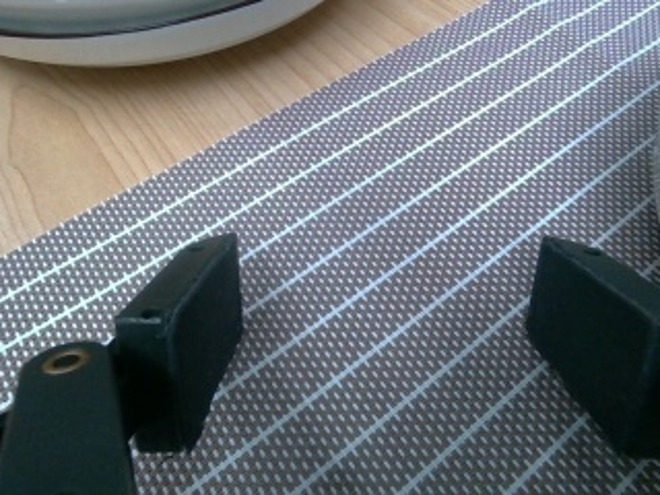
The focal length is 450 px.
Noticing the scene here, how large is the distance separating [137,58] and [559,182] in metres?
0.121

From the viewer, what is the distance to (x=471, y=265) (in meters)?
0.111

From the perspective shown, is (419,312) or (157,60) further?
(157,60)

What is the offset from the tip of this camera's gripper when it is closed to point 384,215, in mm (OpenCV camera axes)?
(3, -15, 7)

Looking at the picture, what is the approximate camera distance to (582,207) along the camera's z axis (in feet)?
0.389

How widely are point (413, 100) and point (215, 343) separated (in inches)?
3.90

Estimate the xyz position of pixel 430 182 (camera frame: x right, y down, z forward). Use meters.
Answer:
(0.028, -0.018, 0.124)

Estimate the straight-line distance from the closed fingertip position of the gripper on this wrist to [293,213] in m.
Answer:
0.028

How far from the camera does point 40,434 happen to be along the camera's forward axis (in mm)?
49

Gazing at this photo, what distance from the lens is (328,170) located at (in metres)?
0.127

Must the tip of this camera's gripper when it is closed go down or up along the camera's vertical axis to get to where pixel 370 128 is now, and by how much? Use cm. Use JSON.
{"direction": "up", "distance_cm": 4.2}

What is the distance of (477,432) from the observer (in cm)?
9.3

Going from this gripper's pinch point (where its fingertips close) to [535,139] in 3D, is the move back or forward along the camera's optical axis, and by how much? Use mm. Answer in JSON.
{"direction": "forward", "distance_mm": 18}

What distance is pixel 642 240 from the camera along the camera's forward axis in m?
0.113

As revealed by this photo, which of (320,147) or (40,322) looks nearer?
(40,322)

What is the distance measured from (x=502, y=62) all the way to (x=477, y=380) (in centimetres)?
10.6

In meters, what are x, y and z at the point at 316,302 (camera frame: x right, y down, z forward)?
(-0.003, 0.013, 0.108)

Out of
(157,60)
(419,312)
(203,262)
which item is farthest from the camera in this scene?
(157,60)

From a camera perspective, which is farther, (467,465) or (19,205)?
(19,205)

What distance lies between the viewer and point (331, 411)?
0.314 feet

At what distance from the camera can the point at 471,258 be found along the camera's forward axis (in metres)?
0.112

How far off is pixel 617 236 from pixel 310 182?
82 millimetres

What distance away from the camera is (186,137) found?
135 millimetres

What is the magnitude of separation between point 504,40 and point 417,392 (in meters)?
0.124

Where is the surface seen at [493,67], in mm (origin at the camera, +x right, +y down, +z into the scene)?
(54, -60, 146)

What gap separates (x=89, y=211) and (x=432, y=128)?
10.0cm

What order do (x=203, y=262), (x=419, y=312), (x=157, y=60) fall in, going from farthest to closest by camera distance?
(x=157, y=60)
(x=419, y=312)
(x=203, y=262)
